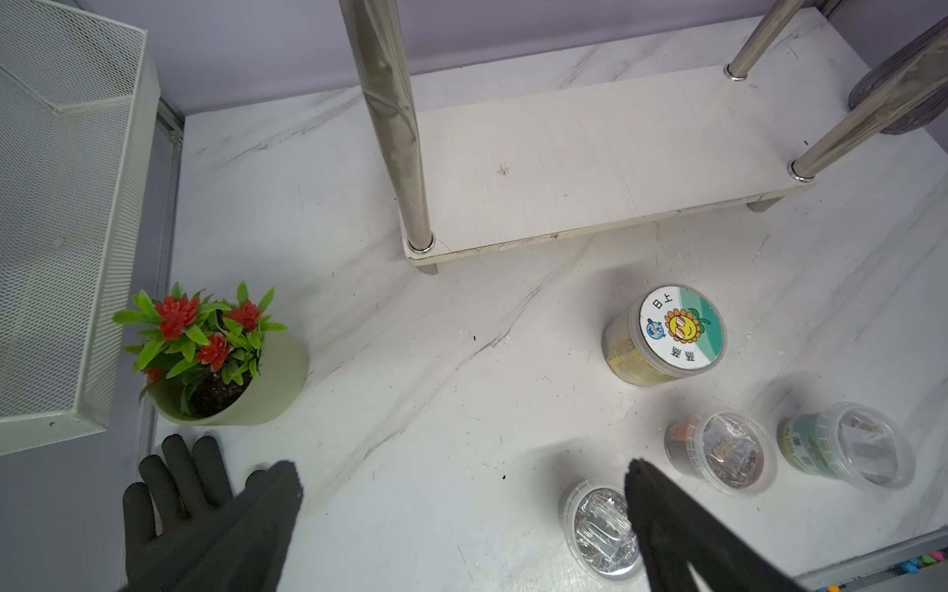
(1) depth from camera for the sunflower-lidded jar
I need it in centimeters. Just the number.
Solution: 30.4
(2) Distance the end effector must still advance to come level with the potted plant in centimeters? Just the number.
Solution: 15.8
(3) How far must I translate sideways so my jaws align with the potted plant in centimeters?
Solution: 20.0 left
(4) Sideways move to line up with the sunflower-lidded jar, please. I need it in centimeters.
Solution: 18.3 right
